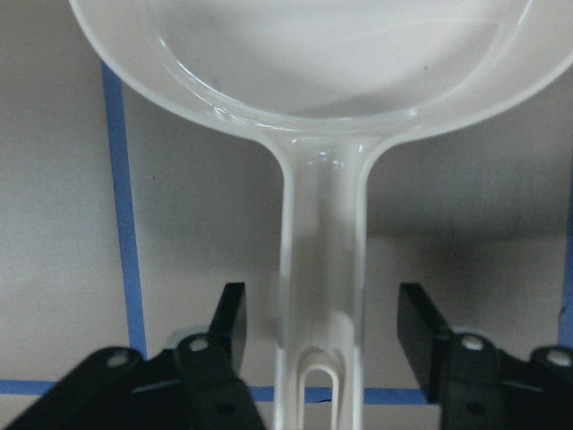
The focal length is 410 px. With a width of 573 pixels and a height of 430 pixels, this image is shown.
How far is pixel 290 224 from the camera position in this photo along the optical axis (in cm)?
15.4

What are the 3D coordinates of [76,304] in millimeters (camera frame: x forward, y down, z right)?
(235, 51, -121)

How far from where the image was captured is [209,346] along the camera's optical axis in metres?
0.10

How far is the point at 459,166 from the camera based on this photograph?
0.698 feet

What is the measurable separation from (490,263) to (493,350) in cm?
12.8

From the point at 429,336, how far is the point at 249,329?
130mm

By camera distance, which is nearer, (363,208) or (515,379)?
(515,379)

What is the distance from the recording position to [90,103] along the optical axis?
0.22 m

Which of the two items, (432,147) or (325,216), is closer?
(325,216)

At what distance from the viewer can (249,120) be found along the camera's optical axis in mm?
194

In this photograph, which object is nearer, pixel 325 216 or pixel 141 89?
pixel 325 216

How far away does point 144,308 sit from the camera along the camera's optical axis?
0.760ft

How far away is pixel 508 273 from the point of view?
0.22 metres

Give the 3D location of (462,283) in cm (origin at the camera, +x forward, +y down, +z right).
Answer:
(21.8, 3.7, 9.1)

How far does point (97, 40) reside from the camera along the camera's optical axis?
6.74 inches

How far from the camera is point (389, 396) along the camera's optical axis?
0.742 feet

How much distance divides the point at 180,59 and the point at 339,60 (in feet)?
0.25

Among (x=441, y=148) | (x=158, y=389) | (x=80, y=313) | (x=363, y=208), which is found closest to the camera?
(x=158, y=389)

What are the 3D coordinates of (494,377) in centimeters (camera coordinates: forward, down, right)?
(9.1, 3.6, 4.5)

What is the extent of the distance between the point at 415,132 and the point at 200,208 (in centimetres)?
11.7

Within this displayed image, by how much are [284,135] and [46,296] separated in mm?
173

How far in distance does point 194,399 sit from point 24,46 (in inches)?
8.95

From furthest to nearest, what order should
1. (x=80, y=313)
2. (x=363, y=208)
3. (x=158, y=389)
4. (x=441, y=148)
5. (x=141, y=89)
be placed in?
(x=80, y=313) > (x=441, y=148) > (x=141, y=89) > (x=363, y=208) > (x=158, y=389)
